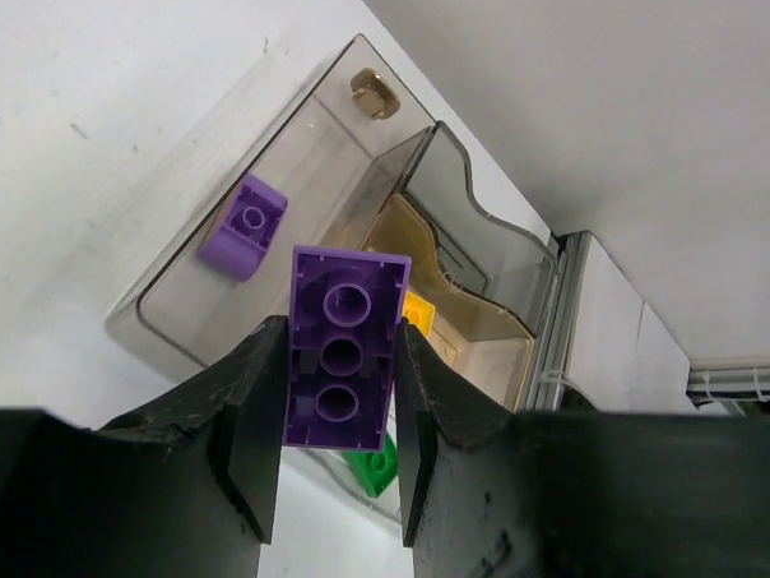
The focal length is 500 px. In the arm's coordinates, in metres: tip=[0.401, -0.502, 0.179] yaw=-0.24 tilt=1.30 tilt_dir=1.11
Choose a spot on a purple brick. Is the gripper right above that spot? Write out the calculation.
Purple brick: pixel (343, 310)
Where the gripper would land: (341, 332)
Offset right in the picture ≈ -0.008 m
Offset up in the picture ≈ 0.003 m
Picture right, in the arm's axes = (cos(yaw), sin(yaw)) = (cos(-0.24), sin(-0.24)) = (0.971, -0.238)
Picture up, in the arm's axes = (-sin(yaw), cos(yaw)) = (0.238, 0.971)
Move = offset right × picture right + offset up × picture up = -0.008 × (0.971, -0.238) + 0.003 × (0.238, 0.971) = (-0.007, 0.005) m
Goal = tip + move = (0.401, -0.502) + (-0.007, 0.005) = (0.394, -0.497) m
Distance to move = √((-0.007)² + 0.005²) = 0.009 m
Lined up (within 0.02 m)? 0.009 < 0.02, so yes
